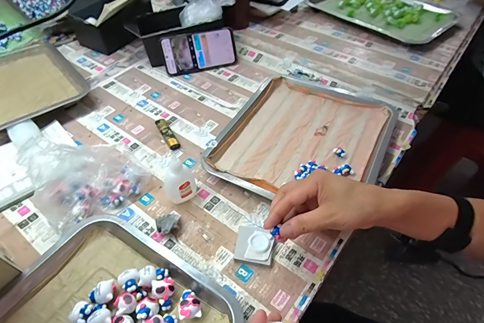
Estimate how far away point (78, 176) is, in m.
0.369
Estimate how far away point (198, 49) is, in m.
0.643
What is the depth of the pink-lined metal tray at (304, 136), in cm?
52.3
